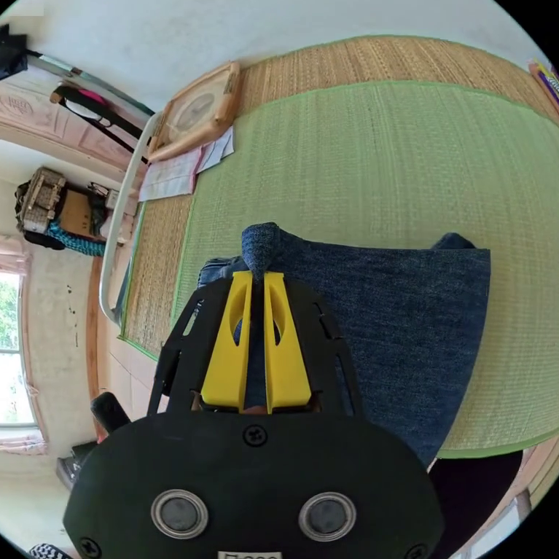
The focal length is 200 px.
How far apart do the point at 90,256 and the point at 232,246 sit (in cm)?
359.5

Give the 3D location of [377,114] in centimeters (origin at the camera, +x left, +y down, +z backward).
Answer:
(-28.8, -45.6, -43.1)

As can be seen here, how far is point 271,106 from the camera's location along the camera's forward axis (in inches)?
23.01

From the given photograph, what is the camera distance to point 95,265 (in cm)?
255.5

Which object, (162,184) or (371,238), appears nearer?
(371,238)

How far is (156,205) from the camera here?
79.4 cm

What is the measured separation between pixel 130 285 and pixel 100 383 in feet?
11.782

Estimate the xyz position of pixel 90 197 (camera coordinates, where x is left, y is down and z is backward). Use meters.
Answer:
(2.447, -1.102, -1.802)

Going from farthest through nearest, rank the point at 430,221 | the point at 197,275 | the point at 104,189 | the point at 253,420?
the point at 104,189
the point at 197,275
the point at 430,221
the point at 253,420

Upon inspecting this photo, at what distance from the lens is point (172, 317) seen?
2.108 feet

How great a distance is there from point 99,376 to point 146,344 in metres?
3.605

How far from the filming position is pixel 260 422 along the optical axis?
0.160 ft

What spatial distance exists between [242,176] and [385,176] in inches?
16.59

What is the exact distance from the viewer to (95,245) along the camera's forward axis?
2.065m

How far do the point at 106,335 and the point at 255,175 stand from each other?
3.498 m

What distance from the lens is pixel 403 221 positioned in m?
0.404

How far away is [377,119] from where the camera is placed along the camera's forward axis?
1.413ft

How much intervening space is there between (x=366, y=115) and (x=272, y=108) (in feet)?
1.097

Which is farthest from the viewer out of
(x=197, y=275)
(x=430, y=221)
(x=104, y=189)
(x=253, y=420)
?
(x=104, y=189)

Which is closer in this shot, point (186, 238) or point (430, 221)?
point (430, 221)

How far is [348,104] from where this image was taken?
1.535 ft

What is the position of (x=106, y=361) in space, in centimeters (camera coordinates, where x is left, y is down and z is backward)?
(277.7, 136.6, -239.9)

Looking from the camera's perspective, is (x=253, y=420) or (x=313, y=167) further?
(x=313, y=167)
